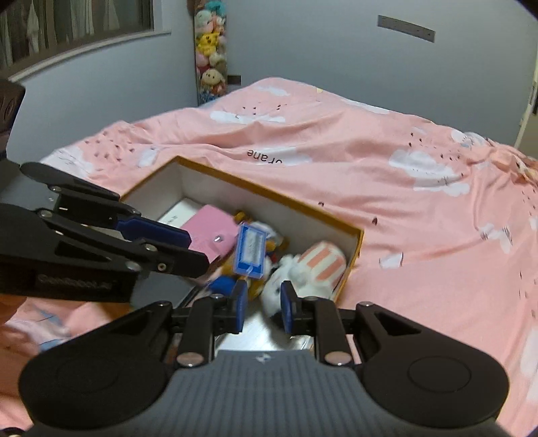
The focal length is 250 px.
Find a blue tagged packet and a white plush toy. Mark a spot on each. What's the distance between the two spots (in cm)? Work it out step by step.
Blue tagged packet: pixel (251, 250), depth ≈ 29.2 cm
White plush toy: pixel (303, 272), depth ≈ 27.9 cm
Offset across the image ≈ 6.5 cm
Depth offset = 29.2 − 27.9 = 1.3 cm
Distance = √(offset across the image² + depth offset²) = √(6.5² + 1.3²) = 6.6 cm
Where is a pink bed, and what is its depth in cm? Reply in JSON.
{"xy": [420, 235], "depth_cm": 39.6}
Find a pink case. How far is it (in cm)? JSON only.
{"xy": [212, 232], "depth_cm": 33.7}
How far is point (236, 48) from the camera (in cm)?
171.4
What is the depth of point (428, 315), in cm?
22.2
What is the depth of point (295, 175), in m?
0.479
